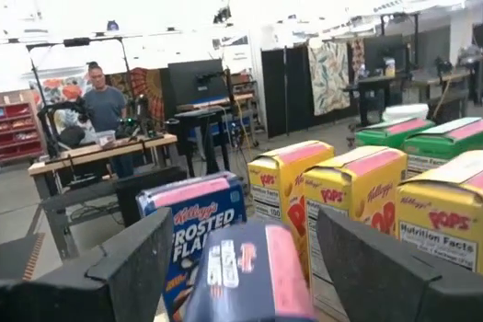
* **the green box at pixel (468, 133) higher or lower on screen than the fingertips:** Higher
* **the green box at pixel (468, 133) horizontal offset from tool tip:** Right 19cm
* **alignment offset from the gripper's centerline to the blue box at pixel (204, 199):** Left 2cm, then down 3cm
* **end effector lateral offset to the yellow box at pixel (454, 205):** Right 10cm
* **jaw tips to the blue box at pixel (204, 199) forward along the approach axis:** 9cm
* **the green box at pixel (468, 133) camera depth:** 24cm
